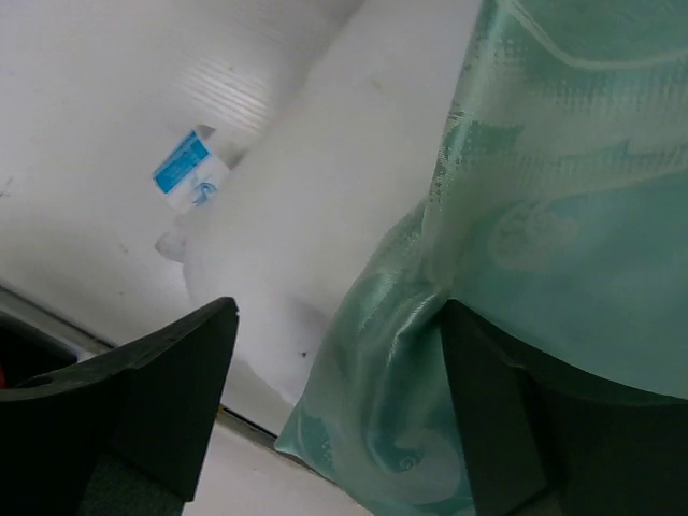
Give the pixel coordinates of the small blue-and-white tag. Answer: (188, 175)
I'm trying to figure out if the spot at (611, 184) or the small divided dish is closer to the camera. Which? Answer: no small divided dish visible
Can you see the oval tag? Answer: nope
